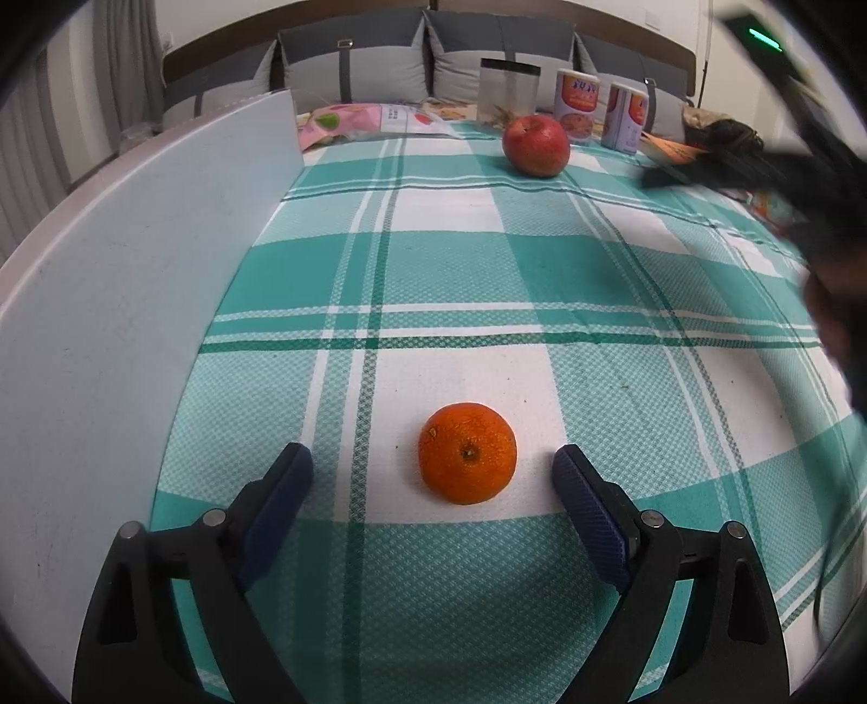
- Find the apple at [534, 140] in the camera frame (x right, y down, z forward) and report its coordinates in cm.
= (9.4, -19.5, 24.2)
